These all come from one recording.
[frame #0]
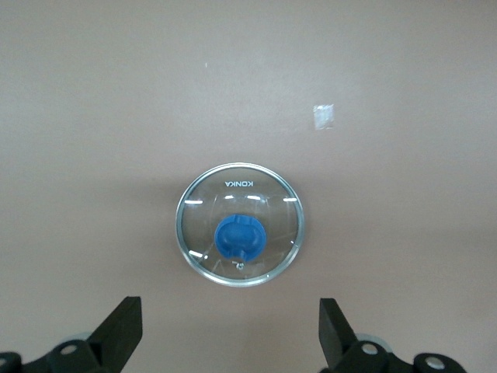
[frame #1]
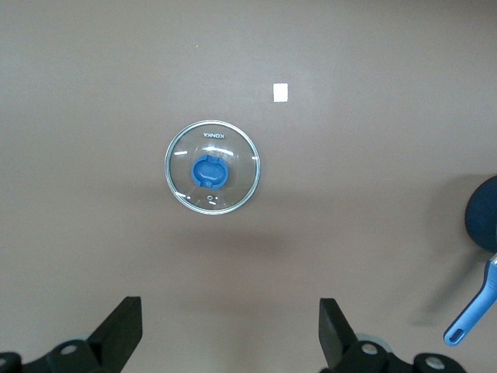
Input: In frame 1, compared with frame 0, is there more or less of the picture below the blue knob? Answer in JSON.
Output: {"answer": "more"}
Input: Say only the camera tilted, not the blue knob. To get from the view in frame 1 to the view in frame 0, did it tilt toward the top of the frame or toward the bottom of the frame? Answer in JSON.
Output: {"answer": "toward the top of the frame"}
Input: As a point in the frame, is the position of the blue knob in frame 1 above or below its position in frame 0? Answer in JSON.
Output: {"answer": "above"}
